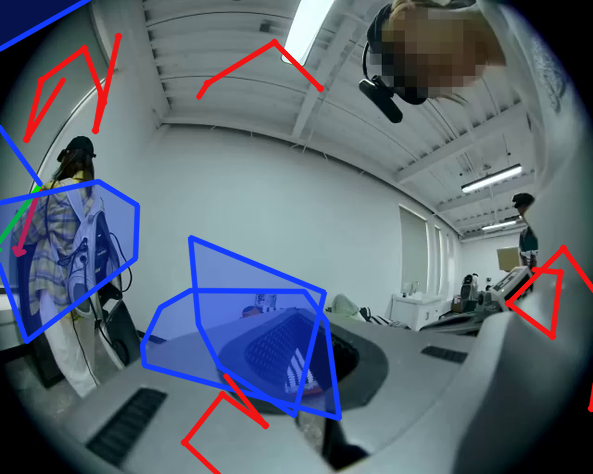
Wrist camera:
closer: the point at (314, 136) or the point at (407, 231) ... point at (314, 136)
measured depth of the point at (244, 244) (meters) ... 1.39
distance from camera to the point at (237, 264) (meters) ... 1.33
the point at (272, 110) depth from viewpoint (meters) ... 1.40
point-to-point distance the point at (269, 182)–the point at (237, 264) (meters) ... 1.00
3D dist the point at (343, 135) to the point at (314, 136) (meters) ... 0.40
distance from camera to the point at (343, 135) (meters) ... 1.62
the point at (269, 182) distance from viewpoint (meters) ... 1.59
